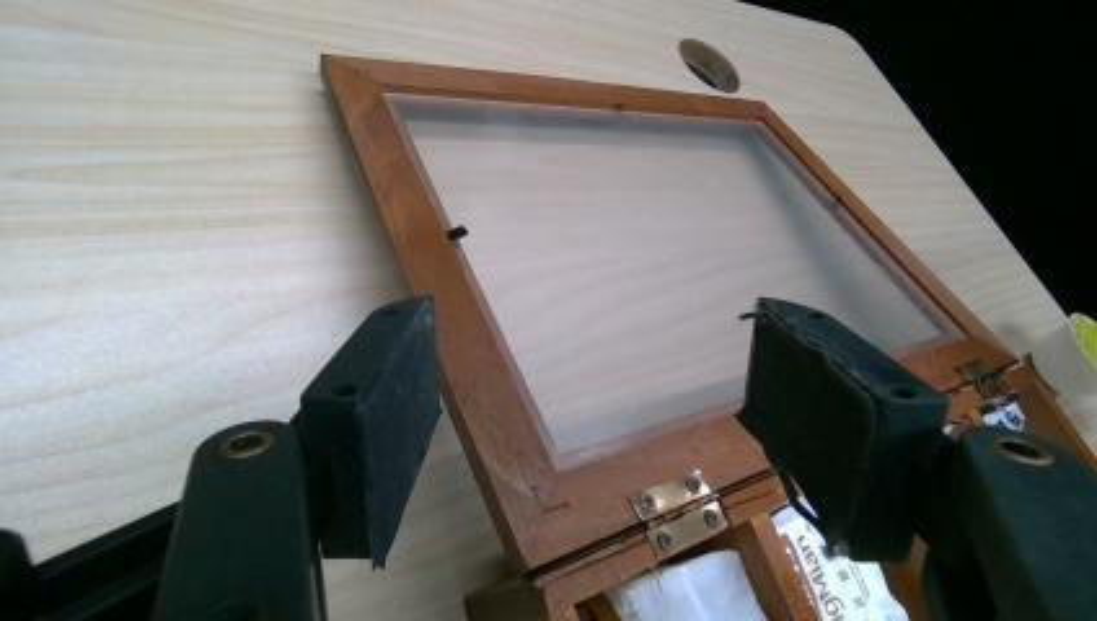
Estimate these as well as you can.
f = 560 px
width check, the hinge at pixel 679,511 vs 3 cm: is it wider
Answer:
nope
